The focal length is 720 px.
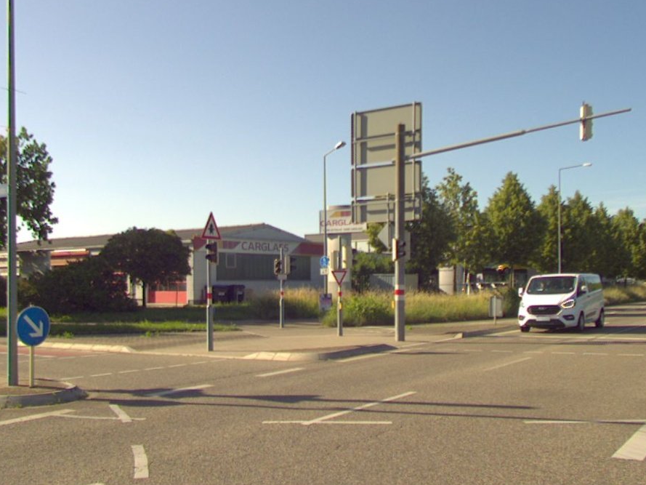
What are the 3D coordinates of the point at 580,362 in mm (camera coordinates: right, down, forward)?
(5247, 2404, 15202)

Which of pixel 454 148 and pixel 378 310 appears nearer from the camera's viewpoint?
pixel 454 148

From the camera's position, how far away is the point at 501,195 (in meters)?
60.0

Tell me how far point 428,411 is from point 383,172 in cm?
1372

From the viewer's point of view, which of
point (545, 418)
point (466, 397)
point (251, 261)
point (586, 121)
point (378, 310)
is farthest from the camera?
point (251, 261)

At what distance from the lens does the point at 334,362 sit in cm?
1627

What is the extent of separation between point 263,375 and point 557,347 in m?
9.57

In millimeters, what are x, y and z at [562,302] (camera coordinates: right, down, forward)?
(7712, 1928, 24140)

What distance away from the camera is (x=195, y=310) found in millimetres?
39935

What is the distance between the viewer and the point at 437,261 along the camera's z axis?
42522 mm

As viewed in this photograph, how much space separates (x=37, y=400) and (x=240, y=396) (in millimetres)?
2945

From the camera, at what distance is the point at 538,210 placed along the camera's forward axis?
231 feet

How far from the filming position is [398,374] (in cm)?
1347

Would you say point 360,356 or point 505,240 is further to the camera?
point 505,240

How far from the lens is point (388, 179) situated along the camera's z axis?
22.2 metres

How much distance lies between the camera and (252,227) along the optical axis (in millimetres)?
53666

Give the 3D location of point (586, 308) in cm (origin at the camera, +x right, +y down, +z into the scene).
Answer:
(875, 218, 2500)

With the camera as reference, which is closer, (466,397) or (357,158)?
(466,397)

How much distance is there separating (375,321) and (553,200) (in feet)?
139

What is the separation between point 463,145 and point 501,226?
1534 inches

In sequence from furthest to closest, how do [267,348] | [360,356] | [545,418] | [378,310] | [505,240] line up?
[505,240] > [378,310] > [267,348] > [360,356] > [545,418]

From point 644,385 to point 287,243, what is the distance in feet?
144

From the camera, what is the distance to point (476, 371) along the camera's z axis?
13916 millimetres
